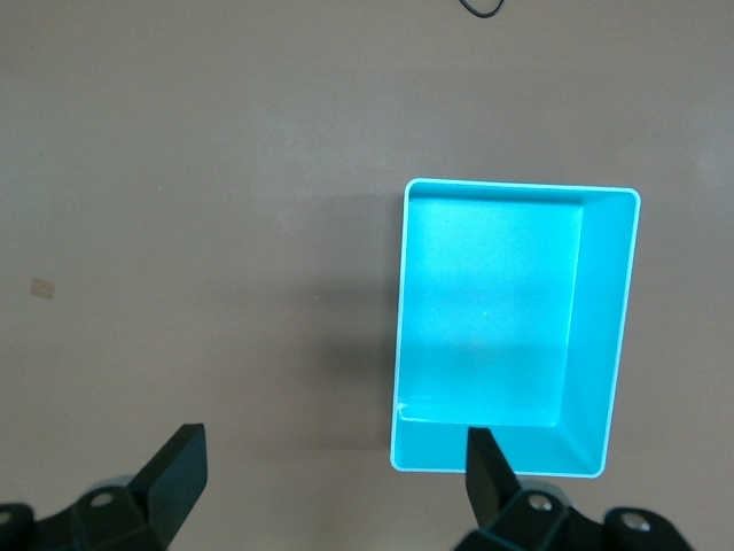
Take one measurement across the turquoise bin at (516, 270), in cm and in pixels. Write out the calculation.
Real size ≈ 25.2 cm
Edge pixels: (399, 323), (622, 335)
Size in the image = √((622 - 399)² + (335 - 323)²) = 223 px
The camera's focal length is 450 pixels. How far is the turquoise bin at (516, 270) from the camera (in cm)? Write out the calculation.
Distance from the camera = focal length × real size / size in the image = 450 × 25.2 / 223 = 50.9 cm
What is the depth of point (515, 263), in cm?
55.3
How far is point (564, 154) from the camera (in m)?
0.53
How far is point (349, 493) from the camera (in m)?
0.60
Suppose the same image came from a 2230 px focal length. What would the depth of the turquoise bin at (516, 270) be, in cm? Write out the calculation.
Distance from the camera = focal length × real size / size in the image = 2230 × 25.2 / 223 = 252.0 cm
